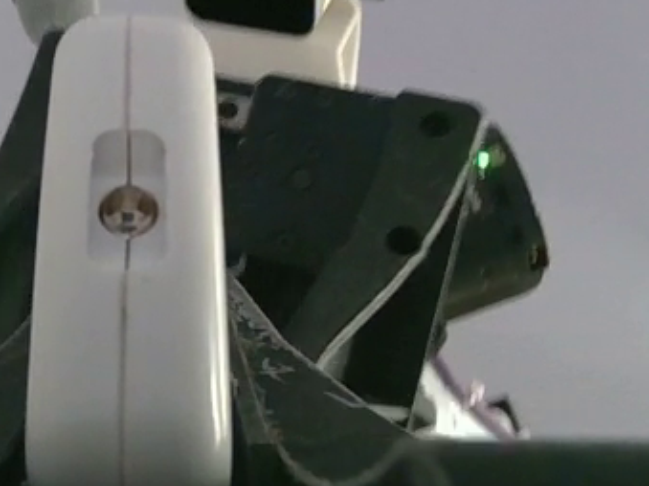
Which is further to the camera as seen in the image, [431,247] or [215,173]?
[431,247]

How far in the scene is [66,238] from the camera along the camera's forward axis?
7.0cm

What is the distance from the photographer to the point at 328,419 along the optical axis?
8.5 centimetres

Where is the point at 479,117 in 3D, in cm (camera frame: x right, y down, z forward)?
(3.6, -3.1, 20.8)

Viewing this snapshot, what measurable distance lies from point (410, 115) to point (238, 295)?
0.097 meters

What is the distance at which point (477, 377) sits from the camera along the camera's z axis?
36.13 inches

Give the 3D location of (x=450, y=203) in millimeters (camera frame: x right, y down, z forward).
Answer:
(29, -10, 203)

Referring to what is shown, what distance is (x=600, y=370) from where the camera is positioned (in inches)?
36.72

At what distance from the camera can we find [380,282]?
0.184 metres

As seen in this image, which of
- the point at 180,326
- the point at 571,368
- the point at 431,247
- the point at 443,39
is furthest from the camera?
the point at 571,368

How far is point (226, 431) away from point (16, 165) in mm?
153

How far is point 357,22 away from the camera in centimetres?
25.3

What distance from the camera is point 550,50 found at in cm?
83.3

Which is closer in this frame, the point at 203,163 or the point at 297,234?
the point at 203,163

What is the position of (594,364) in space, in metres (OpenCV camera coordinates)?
(0.273, 0.124, 0.930)

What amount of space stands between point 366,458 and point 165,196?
0.093ft

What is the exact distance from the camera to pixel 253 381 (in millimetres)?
95

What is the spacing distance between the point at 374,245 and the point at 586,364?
79.1 cm

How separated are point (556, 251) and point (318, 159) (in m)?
0.708

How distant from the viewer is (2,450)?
0.069m

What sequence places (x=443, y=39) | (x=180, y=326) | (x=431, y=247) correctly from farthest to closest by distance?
(x=443, y=39) > (x=431, y=247) > (x=180, y=326)

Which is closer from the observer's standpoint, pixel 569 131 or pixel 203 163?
pixel 203 163

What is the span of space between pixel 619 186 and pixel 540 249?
623 millimetres
